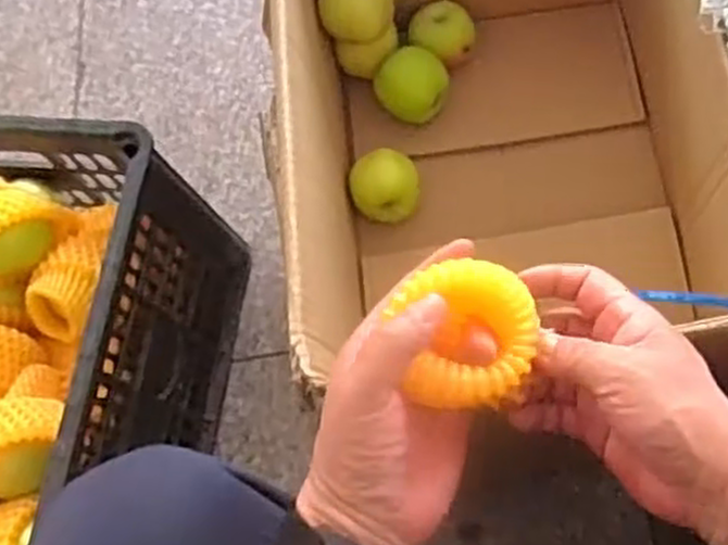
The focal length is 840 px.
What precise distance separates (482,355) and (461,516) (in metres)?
0.512

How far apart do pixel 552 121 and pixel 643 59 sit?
0.107m

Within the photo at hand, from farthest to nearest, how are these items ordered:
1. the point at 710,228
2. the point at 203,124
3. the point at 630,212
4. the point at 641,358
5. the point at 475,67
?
the point at 203,124 > the point at 475,67 > the point at 630,212 > the point at 710,228 > the point at 641,358

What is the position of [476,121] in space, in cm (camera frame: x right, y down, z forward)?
(11.0, -14.8, 81.0)

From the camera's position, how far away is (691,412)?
0.387 meters

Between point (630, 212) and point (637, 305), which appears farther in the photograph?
point (630, 212)

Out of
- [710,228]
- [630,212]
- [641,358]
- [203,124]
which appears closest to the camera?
[641,358]

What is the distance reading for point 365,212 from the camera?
0.755 meters

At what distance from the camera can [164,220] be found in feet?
2.742

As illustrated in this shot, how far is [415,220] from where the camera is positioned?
783mm

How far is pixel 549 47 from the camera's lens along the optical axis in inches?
31.72

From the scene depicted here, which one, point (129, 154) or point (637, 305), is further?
point (129, 154)

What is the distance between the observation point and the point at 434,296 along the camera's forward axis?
0.415m

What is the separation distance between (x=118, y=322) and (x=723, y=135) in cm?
52.2

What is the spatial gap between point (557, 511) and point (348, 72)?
49.0cm

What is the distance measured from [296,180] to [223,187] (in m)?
0.491

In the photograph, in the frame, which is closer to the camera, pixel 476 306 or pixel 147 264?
pixel 476 306

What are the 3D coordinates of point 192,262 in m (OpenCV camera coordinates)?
(-0.168, -0.013, 0.904)

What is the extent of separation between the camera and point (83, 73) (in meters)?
1.183

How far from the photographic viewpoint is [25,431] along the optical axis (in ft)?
2.429

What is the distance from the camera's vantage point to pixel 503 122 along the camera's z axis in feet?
2.647

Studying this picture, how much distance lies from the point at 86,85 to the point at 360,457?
2.989 feet

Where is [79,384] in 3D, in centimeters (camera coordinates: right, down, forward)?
(-21.2, 8.3, 70.8)
